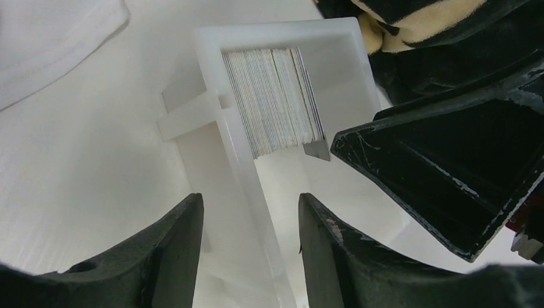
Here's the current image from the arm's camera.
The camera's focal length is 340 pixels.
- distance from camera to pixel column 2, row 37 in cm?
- 16 centimeters.
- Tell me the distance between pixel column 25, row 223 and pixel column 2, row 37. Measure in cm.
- 9 centimeters.
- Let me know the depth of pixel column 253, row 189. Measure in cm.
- 16 centimeters.
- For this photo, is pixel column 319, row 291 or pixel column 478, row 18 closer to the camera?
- Pixel column 319, row 291.
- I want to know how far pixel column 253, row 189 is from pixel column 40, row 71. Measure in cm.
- 13 centimeters.
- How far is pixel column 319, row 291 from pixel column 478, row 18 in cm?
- 27 centimeters.
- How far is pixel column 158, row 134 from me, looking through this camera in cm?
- 21 centimeters.
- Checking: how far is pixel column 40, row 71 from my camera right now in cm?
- 17 centimeters.
